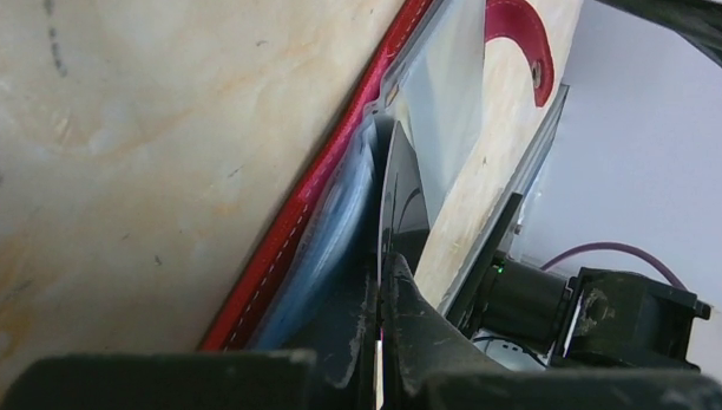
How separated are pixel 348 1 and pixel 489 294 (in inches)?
12.57

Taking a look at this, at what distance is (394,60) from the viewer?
12.6 cm

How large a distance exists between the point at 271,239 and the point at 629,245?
2.293ft

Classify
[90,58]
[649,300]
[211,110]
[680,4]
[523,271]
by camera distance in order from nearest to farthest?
1. [90,58]
2. [211,110]
3. [680,4]
4. [649,300]
5. [523,271]

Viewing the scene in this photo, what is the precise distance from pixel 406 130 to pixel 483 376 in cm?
11.1

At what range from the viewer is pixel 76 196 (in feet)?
0.211

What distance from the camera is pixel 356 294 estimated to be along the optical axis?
0.355 feet

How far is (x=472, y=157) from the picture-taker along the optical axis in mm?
263

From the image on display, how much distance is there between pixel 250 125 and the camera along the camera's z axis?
0.091m

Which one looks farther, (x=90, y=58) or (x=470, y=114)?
(x=470, y=114)

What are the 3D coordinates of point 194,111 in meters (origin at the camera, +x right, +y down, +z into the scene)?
(-0.025, -0.014, 0.077)

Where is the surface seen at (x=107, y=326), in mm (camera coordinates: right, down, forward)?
(-37, 18, 76)

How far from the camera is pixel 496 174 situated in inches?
13.84

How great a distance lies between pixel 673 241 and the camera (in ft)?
2.134

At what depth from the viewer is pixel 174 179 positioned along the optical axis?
0.078m

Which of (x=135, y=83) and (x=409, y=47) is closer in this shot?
(x=135, y=83)

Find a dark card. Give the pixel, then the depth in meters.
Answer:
(402, 210), 0.155 meters

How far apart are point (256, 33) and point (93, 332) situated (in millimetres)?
52
